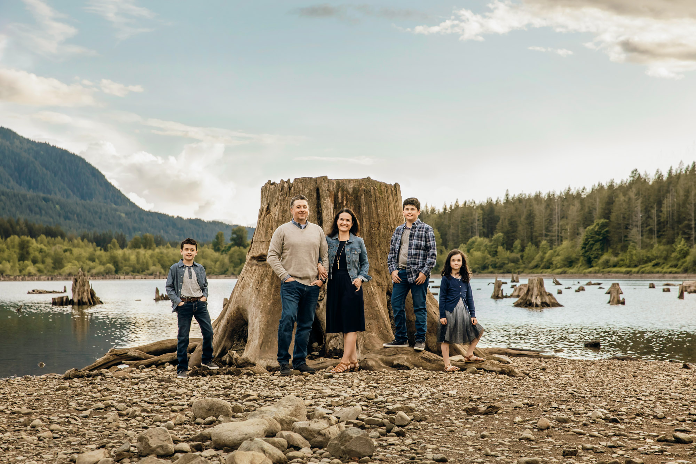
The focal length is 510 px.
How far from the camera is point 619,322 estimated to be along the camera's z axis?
26.0 metres

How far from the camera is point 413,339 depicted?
9.26 metres

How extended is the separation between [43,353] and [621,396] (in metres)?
16.4

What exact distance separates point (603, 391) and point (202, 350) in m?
6.31

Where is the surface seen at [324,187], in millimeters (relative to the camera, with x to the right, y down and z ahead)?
(-432, -807, 9297)

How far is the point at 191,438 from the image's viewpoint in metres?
4.64

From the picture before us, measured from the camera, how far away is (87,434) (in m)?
4.90

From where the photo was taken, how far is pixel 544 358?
39.8 feet

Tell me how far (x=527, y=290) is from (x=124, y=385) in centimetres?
3459

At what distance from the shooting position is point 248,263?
30.9 ft

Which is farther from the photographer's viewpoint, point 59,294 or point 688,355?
point 59,294

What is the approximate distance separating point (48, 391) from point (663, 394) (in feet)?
28.2

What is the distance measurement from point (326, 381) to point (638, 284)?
245 feet

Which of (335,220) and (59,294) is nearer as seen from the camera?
(335,220)

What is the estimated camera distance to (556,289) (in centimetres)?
6575

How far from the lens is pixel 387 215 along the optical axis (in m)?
9.64

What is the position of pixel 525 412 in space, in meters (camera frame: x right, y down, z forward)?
(1.90, 1.94, 5.50)

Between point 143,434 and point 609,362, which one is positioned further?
point 609,362

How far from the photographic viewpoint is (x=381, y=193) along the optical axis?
959 cm

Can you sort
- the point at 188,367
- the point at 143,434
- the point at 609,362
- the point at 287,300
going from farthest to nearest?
the point at 609,362, the point at 188,367, the point at 287,300, the point at 143,434

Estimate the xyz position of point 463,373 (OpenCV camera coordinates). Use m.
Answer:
(1.77, 2.17, 7.88)

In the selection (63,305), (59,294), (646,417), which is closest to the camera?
(646,417)

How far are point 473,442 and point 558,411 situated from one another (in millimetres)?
1538
